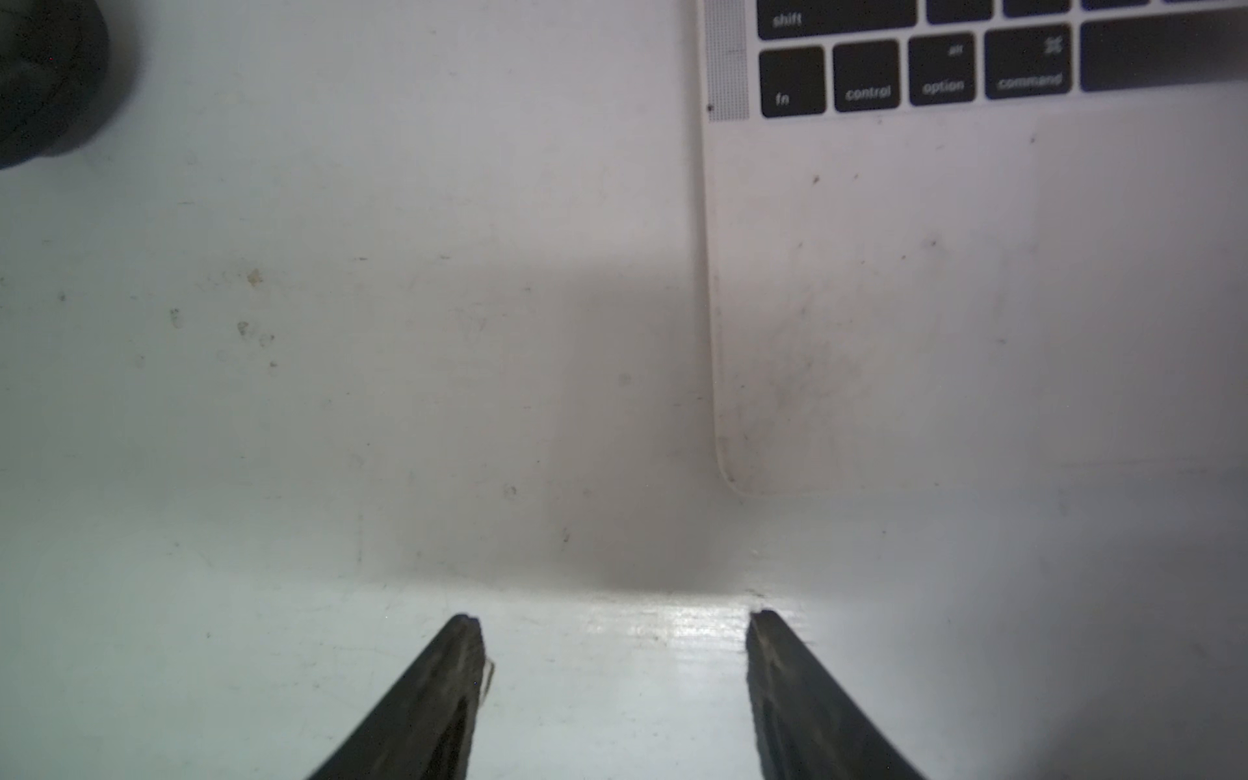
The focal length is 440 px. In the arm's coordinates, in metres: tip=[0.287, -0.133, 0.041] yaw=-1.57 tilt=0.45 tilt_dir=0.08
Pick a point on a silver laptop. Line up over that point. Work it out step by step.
Silver laptop: at (977, 169)
Where the gripper would land: (622, 566)
Gap right in the image ≈ 0.092 m
Gap up in the image ≈ 0.102 m
Image right, in the arm's axes = (cos(yaw), sin(yaw)) = (cos(-1.57), sin(-1.57)) = (0.001, -1.000)
Image up, in the arm's axes = (-sin(yaw), cos(yaw)) = (1.000, 0.001)
Move = gap right * image right + gap up * image up = 0.092 * (0.001, -1.000) + 0.102 * (1.000, 0.001) = (0.102, -0.092) m
Goal = tip + move = (0.287, -0.133) + (0.102, -0.092) = (0.389, -0.225) m
Length of the move = sqrt(0.102^2 + (-0.092)^2) = 0.137 m
Lined up already (within 0.02 m)? 0.137 >= 0.02, so no
